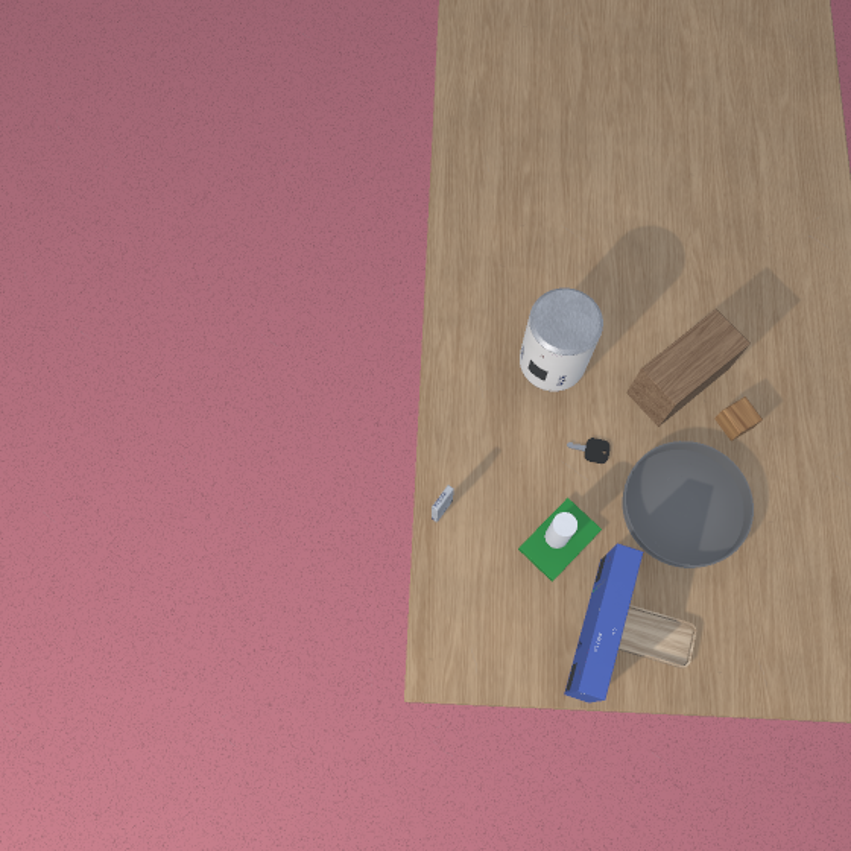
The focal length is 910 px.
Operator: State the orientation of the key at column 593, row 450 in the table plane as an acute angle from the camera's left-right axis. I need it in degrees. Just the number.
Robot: 13
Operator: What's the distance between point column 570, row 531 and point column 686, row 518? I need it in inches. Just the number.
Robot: 6.0
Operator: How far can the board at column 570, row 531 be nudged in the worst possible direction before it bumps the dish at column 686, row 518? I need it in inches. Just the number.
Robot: 1.1
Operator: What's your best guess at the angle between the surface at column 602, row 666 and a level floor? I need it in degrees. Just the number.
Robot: 0
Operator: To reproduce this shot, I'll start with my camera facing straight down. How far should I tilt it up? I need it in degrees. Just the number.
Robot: 18
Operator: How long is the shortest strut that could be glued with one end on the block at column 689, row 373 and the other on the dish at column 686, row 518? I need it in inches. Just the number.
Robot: 1.0
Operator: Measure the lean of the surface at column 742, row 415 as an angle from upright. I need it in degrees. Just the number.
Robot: 90
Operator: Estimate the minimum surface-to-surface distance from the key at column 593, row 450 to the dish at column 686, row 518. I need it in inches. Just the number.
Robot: 1.1
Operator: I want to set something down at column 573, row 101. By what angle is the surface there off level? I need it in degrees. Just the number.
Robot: 0
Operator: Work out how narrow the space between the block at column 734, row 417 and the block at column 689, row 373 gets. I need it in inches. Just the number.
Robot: 1.2
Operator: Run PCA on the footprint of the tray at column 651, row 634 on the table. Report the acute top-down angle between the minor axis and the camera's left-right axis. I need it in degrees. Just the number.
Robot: 73
